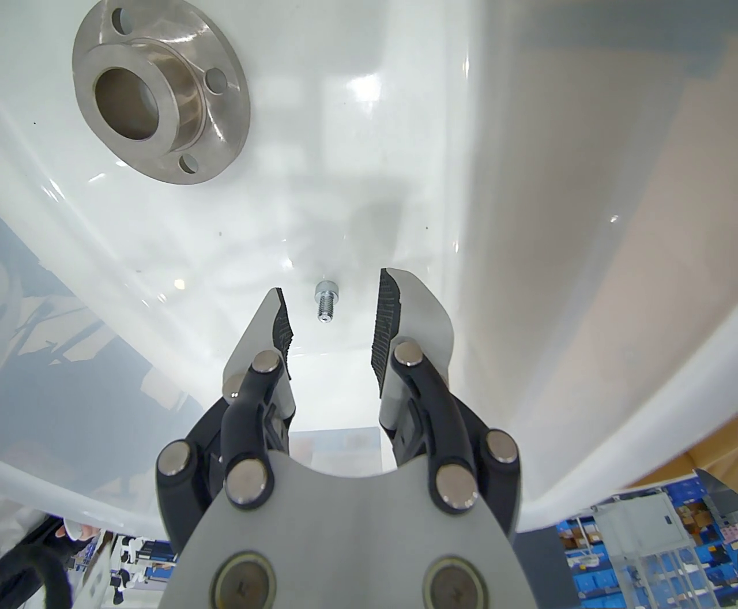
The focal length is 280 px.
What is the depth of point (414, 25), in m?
0.077
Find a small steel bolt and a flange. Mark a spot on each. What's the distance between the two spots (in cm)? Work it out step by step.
Small steel bolt: at (326, 302), depth ≈ 14.0 cm
Flange: at (161, 92), depth ≈ 7.1 cm
Offset across the image ≈ 6.9 cm
Depth offset = 14.0 - 7.1 = 6.9 cm
Straight-line distance = sqrt(offset across the image^2 + depth offset^2) = sqrt(6.9^2 + 6.9^2) = 9.8 cm
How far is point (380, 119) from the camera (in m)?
0.095
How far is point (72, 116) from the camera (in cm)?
9.4
